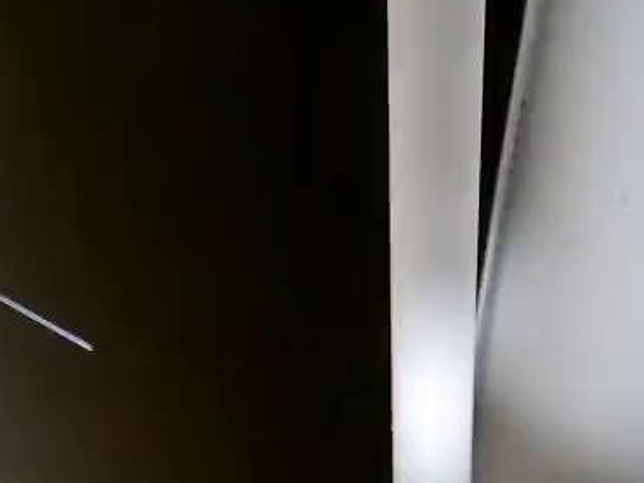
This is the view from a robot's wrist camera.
Query: What distance is point <591, 463> from the camera at?
Result: The depth is 2.9 inches.
Query: What distance is point <627, 247> from the camera at?
Result: The depth is 2.6 inches.
Query: What distance is point <594, 228> from the camera at?
Result: The depth is 2.6 inches.
